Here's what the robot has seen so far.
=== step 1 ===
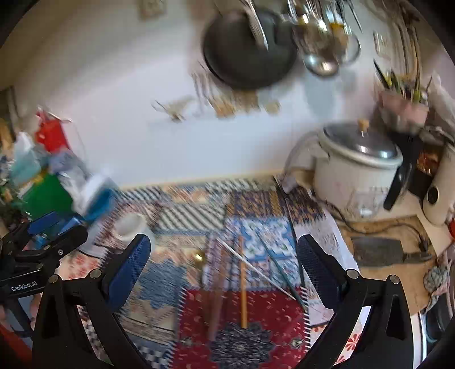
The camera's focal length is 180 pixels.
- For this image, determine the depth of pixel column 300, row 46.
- Roughly 11.3 inches.
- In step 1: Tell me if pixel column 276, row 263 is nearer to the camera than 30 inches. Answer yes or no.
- Yes.
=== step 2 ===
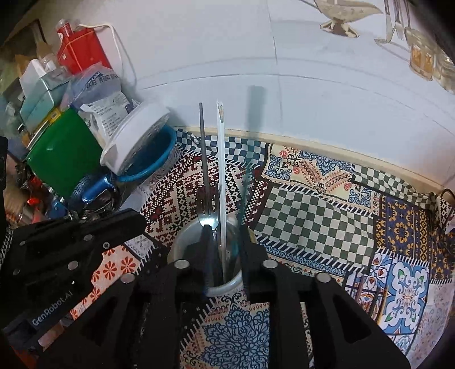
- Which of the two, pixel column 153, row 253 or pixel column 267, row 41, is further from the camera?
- Pixel column 153, row 253.
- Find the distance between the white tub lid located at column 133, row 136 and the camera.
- Roughly 10.6 inches.
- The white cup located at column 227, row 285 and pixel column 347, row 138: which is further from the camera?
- Pixel column 347, row 138.
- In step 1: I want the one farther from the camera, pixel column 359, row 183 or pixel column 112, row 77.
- Pixel column 112, row 77.
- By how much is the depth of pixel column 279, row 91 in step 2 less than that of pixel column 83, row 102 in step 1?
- 6.9 inches.
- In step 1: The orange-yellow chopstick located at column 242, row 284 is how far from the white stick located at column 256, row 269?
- Roughly 1.6 inches.
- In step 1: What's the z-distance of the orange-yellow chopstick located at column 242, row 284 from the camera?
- Roughly 12.8 inches.
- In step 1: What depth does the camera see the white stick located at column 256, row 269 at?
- Roughly 13.5 inches.
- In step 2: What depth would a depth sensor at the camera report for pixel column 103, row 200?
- Roughly 12.5 inches.
